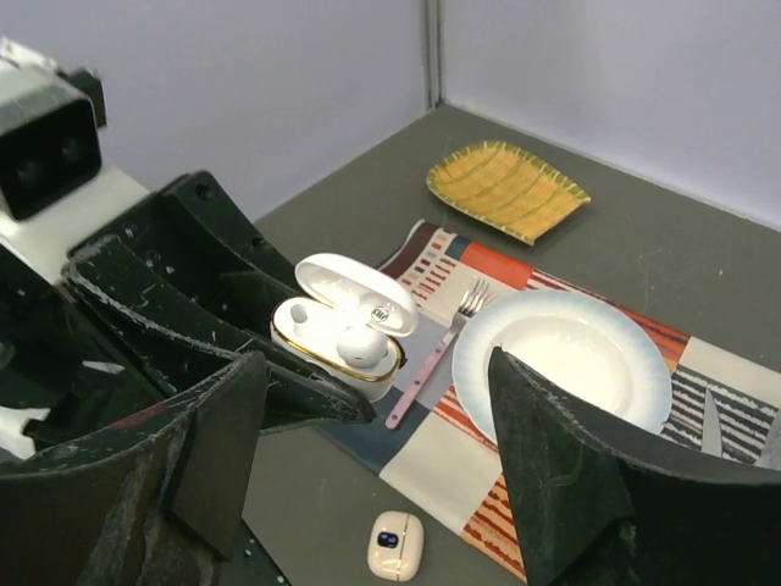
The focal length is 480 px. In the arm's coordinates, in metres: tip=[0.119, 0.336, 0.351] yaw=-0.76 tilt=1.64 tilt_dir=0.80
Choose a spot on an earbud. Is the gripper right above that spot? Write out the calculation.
Earbud: at (361, 347)
Where the gripper would land: below the picture
Offset right in the picture ≈ -0.008 m
Offset up in the picture ≈ 0.020 m
Picture right, in the arm's axes = (cos(yaw), sin(yaw)) = (cos(-0.76), sin(-0.76)) = (0.725, -0.689)
Picture up, in the arm's axes = (-sin(yaw), cos(yaw)) = (0.689, 0.725)
Move = offset right * picture right + offset up * picture up = -0.008 * (0.725, -0.689) + 0.020 * (0.689, 0.725) = (0.008, 0.020) m
Target = tip + move = (0.119, 0.336) + (0.008, 0.020) = (0.127, 0.356) m
Length of the move = sqrt(0.008^2 + 0.020^2) = 0.022 m
Lined up (within 0.02 m)? 0.022 >= 0.02, so no
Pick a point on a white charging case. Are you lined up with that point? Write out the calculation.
White charging case: at (348, 292)
Where the gripper would land: below the picture
Offset right in the picture ≈ -0.014 m
Offset up in the picture ≈ 0.046 m
Picture right, in the arm's axes = (cos(yaw), sin(yaw)) = (cos(-0.76), sin(-0.76)) = (0.725, -0.689)
Picture up, in the arm's axes = (-sin(yaw), cos(yaw)) = (0.689, 0.725)
Move = offset right * picture right + offset up * picture up = -0.014 * (0.725, -0.689) + 0.046 * (0.689, 0.725) = (0.022, 0.043) m
Target = tip + move = (0.119, 0.336) + (0.022, 0.043) = (0.141, 0.379) m
Length of the move = sqrt(0.022^2 + 0.043^2) = 0.048 m
Lined up (within 0.02 m)? 0.048 >= 0.02, so no
